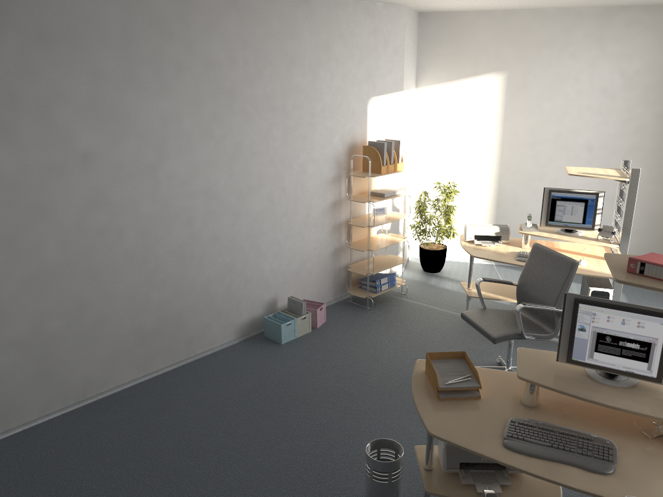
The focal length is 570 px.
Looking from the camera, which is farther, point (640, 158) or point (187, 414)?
point (640, 158)

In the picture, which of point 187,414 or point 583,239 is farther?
point 583,239

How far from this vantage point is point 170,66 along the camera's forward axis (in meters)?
4.22

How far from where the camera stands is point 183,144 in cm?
443

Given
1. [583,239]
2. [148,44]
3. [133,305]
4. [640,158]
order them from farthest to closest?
[640,158]
[583,239]
[133,305]
[148,44]

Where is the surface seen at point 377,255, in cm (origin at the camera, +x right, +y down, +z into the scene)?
(52, 8, 648)

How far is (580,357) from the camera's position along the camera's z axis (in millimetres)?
2863

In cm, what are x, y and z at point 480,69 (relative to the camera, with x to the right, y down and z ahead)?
(173, -208, 667)

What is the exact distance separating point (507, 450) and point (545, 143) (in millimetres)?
4929

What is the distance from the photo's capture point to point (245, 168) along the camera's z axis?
490cm

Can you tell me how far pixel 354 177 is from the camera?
19.1 feet

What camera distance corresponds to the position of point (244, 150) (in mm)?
4859

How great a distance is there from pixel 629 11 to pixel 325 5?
334 cm

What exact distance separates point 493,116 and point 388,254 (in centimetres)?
206

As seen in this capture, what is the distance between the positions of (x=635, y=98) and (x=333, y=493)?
538 cm

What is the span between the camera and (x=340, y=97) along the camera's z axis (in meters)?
5.54

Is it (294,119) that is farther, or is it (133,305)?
(294,119)

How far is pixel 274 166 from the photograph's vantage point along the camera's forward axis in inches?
202

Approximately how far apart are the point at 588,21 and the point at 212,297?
493 centimetres

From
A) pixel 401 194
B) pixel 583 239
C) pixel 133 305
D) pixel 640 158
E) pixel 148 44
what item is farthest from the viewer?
pixel 640 158

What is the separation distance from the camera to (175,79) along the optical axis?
427cm

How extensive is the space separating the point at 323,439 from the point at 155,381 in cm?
154

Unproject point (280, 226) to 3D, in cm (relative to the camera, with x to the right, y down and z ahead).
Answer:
(-47, -21, 533)
